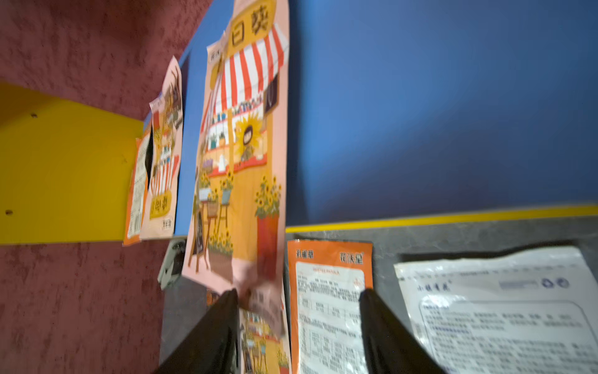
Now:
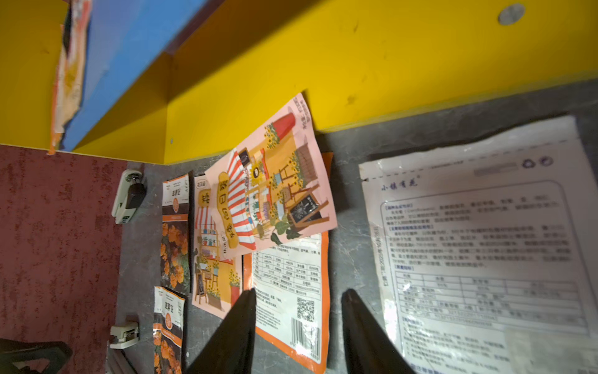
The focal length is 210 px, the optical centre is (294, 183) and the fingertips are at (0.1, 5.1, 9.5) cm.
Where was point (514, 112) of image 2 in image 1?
[524, 234]
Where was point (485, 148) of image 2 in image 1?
[507, 263]
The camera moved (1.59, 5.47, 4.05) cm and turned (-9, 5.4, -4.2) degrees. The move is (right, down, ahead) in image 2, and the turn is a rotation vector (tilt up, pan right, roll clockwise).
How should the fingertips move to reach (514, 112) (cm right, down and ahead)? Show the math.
In image 1: (524, 234)
Lens distortion: small, but non-square pixels can throw off triangulation
Depth by eye ≈ 11.3 cm
Right of the camera ≈ 11.9 cm
Down from the camera ≈ -3.5 cm
From the fingertips = (right, down, depth) − fingertips = (11.9, -3.5, 11.3) − (0.1, 5.1, 9.5) = (11.8, -8.6, 1.8) cm
Between the fingers? no
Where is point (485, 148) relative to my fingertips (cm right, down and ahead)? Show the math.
In image 1: (507, 263)
Lens distortion: small, but non-square pixels can throw off triangulation
Depth by eye ≈ 11.7 cm
Right of the camera ≈ 10.7 cm
Down from the camera ≈ -1.8 cm
From the fingertips = (right, down, depth) − fingertips = (10.7, -1.8, 11.7) − (0.1, 5.1, 9.5) = (10.6, -6.9, 2.2) cm
Between the fingers? no
